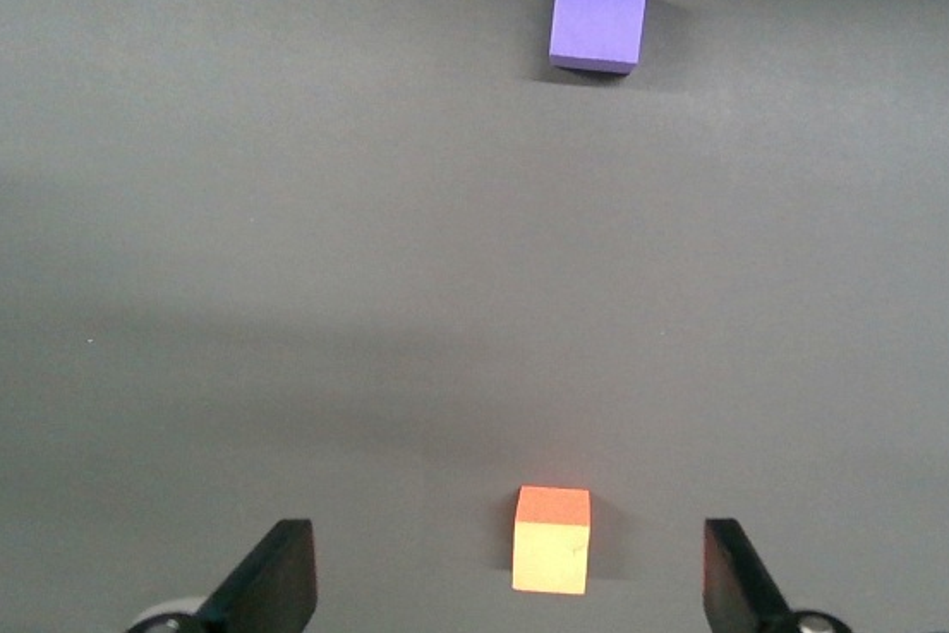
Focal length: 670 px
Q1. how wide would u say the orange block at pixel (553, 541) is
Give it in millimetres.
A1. 62 millimeters

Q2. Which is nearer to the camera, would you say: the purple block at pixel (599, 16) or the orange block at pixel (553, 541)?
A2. The purple block

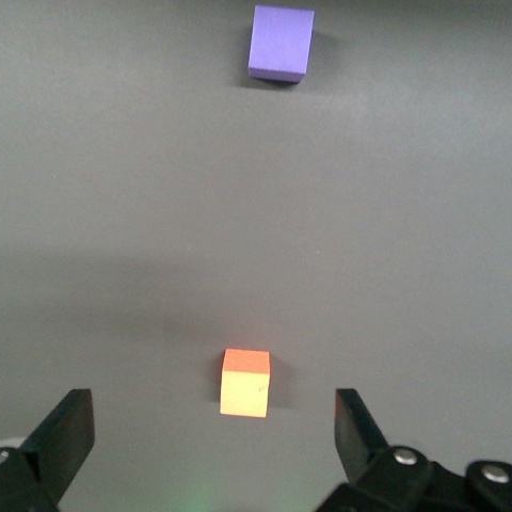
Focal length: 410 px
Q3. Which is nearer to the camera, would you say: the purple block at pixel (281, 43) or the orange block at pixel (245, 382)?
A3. The purple block

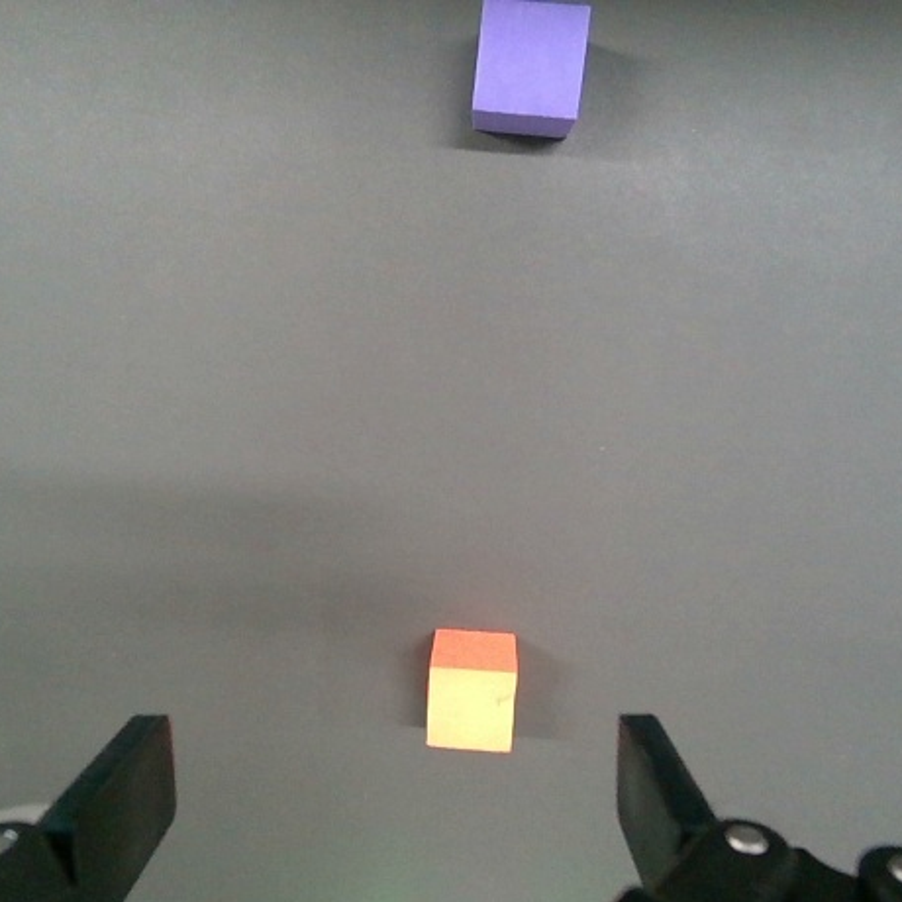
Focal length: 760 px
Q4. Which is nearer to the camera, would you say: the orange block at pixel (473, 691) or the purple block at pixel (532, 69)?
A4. The purple block

